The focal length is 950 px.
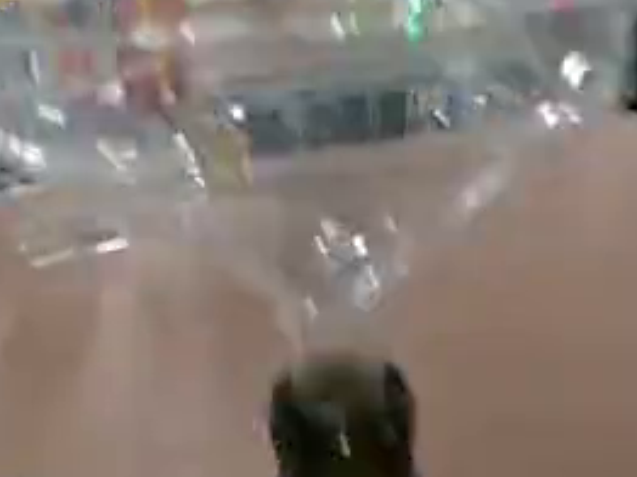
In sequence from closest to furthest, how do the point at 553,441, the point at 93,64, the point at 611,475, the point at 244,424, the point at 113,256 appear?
the point at 93,64 → the point at 611,475 → the point at 553,441 → the point at 244,424 → the point at 113,256

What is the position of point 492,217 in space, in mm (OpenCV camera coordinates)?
(202, -24, 1083)

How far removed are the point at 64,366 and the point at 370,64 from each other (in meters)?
0.73

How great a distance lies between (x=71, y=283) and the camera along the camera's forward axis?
102.8 centimetres

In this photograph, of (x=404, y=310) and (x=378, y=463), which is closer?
(x=378, y=463)

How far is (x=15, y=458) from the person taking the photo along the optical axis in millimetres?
716

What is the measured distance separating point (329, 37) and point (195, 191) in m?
0.04

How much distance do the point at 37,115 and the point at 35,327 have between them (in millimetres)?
804

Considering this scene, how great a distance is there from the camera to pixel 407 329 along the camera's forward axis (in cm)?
84.6

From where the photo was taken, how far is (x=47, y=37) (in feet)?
0.58

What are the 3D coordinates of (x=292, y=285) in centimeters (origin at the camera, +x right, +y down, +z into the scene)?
(-0.5, 0.9, 18.1)

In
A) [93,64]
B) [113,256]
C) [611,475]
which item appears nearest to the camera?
[93,64]

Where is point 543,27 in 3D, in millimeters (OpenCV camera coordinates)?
(42, -40, 175)

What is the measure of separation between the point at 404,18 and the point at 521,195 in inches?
39.31

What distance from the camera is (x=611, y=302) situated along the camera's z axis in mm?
849

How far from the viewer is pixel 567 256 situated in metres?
0.96

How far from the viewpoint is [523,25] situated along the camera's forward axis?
17.5cm

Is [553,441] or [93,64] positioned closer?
[93,64]

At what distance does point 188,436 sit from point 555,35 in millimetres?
592

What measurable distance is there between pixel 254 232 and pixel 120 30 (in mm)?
45

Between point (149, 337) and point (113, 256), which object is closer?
point (149, 337)

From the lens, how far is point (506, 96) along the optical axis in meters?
0.17

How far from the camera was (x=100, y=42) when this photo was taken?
0.18 meters
